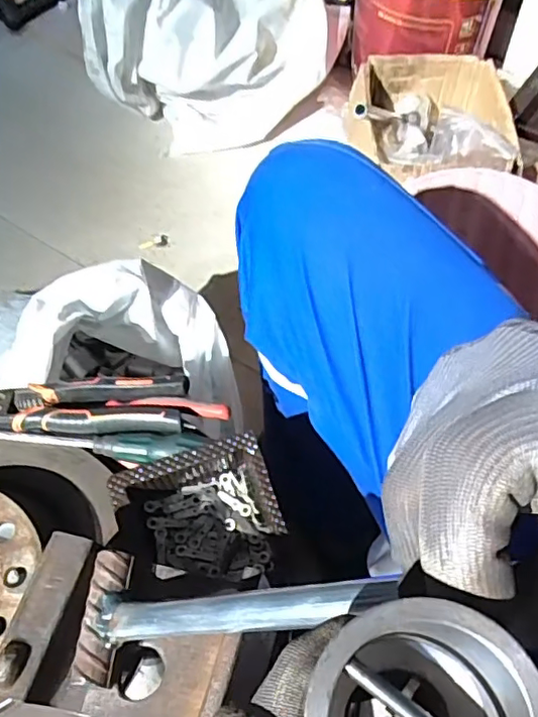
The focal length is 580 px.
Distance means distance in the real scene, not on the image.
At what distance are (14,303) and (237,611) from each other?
746 millimetres

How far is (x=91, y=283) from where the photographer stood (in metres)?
0.710

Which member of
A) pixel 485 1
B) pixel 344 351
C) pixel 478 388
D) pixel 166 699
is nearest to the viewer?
pixel 478 388

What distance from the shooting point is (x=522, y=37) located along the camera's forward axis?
3.796 ft

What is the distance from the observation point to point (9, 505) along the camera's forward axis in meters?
0.402

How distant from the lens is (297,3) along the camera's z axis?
3.672ft

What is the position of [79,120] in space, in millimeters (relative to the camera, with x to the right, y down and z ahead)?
(-368, -445, 1282)

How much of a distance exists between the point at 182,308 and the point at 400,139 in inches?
19.64

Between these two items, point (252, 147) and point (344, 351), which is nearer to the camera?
point (344, 351)

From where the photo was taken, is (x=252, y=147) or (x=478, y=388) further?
(x=252, y=147)

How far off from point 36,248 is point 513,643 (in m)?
1.079

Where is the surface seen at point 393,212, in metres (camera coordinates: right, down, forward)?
(0.085, -0.093, 0.419)

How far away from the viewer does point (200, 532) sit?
1.437 ft

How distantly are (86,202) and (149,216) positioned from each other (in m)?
0.136

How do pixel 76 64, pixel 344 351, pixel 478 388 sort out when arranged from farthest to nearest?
pixel 76 64
pixel 344 351
pixel 478 388

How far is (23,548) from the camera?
38.6 centimetres

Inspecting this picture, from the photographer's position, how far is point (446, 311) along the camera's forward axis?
39.9cm

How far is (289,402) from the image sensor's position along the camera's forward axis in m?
0.538

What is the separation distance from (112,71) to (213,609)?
1030mm

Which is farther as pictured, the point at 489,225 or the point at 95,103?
the point at 95,103

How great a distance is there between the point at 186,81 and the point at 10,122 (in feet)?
1.230

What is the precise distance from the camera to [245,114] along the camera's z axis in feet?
3.939

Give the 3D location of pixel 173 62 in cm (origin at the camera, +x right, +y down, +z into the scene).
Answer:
(-15.4, -46.9, 109.1)
